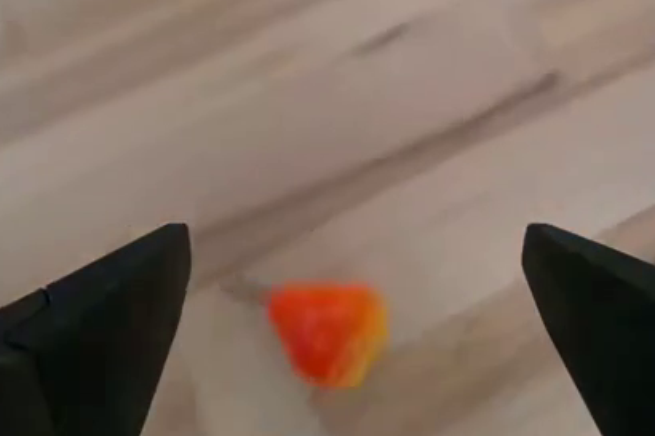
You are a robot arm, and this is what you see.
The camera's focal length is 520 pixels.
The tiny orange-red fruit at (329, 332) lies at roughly five inches from the camera.
